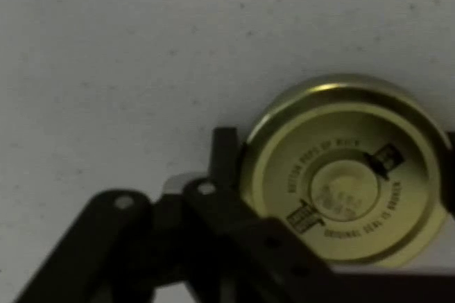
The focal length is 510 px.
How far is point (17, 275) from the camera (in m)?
0.19
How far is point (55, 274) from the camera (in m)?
0.09
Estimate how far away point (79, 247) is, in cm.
9.8
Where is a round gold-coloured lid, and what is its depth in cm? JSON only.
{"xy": [345, 156], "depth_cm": 14.8}
